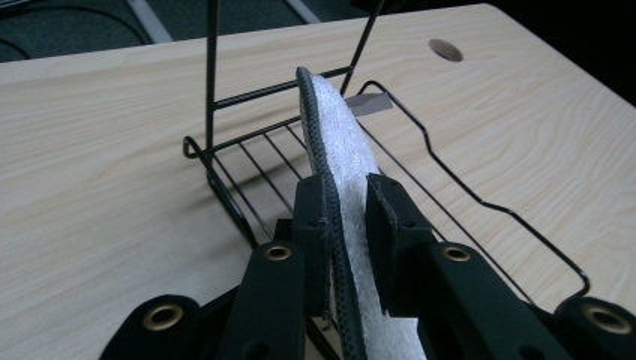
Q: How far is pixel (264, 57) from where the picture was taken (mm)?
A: around 301 mm
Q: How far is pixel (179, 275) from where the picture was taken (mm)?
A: around 173 mm
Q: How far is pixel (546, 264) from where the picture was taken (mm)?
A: around 253 mm
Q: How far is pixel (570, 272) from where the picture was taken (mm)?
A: around 256 mm
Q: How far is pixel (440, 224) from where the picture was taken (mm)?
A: around 246 mm
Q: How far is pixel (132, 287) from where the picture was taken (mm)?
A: around 164 mm
